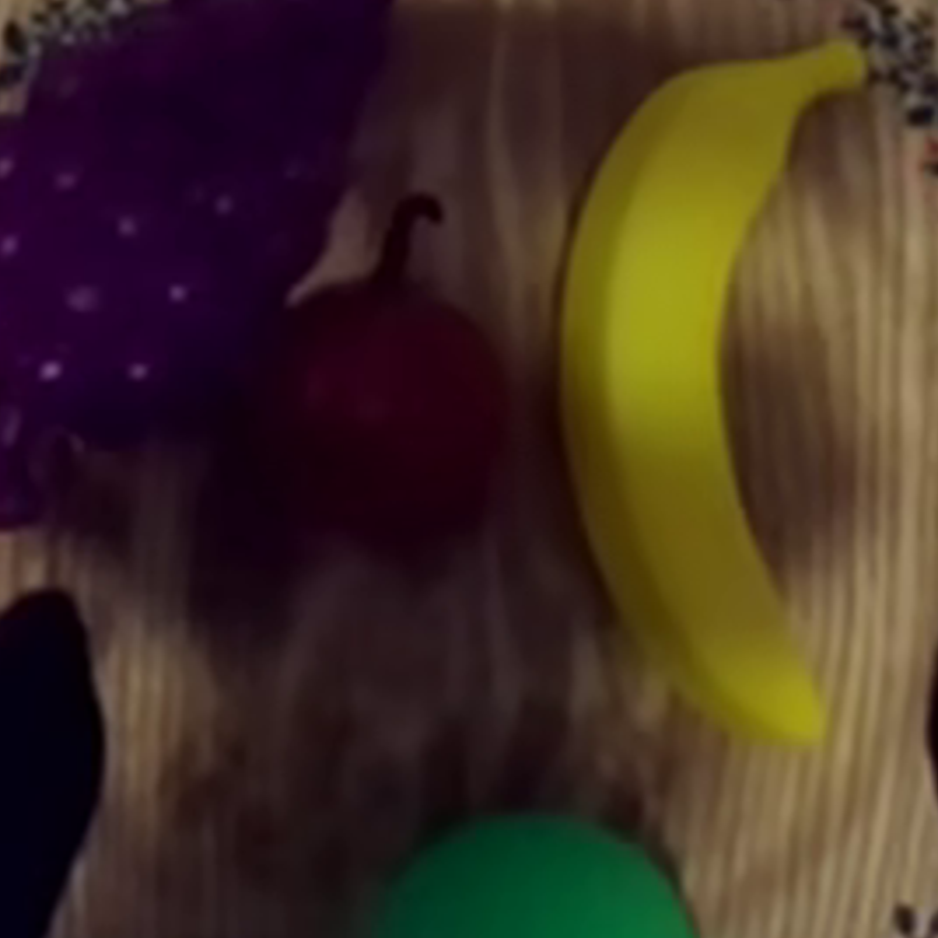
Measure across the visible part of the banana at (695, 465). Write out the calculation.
True size ≈ 12.8 cm
Opposite edges: (682, 700), (720, 64)
Apparent size = √((720 - 682)² + (700 - 64)²) = 637 px
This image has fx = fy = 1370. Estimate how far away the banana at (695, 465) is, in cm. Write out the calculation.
Distance = focal length × true size / apparent size = 1370 × 12.8 / 637 = 27.5 cm
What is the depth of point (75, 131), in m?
0.221
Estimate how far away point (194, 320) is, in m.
0.231
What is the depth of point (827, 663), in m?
0.291
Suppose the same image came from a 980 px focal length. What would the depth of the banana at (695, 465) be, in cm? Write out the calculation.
Distance = focal length × true size / apparent size = 980 × 12.8 / 637 = 19.7 cm
